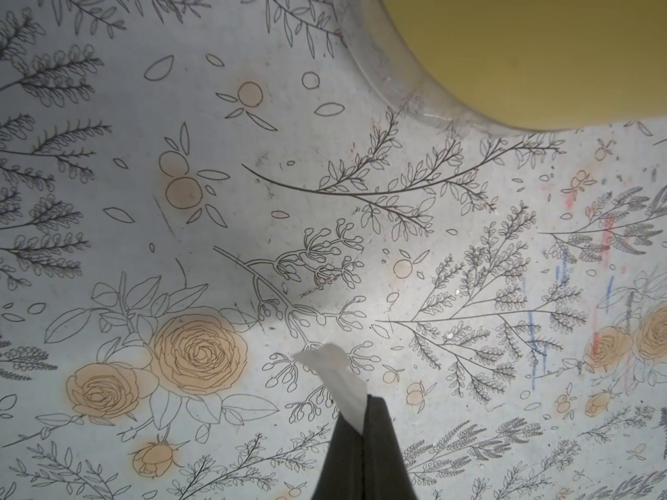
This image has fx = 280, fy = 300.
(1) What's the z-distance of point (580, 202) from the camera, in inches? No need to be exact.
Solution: Around 5 in.
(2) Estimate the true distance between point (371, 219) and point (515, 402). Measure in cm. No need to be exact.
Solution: Around 14 cm.
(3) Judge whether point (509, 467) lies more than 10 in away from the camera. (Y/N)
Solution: N.
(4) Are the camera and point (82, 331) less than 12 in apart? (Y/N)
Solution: Y.
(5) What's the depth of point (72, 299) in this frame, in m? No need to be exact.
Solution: Around 0.12 m.
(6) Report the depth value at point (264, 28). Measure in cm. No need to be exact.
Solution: Around 10 cm.
